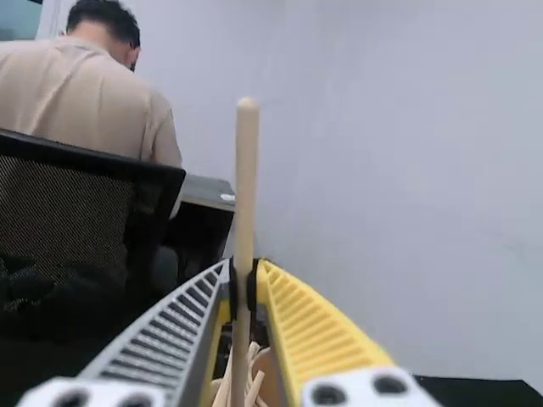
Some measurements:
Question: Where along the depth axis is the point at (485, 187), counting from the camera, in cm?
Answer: 85.1 cm.

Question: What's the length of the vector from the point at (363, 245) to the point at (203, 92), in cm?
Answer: 89.9 cm.

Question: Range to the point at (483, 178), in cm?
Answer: 86.2 cm.

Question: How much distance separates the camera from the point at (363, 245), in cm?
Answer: 111.3 cm.

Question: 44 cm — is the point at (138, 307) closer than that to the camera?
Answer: No.

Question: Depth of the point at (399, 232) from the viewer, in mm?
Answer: 1019 mm.

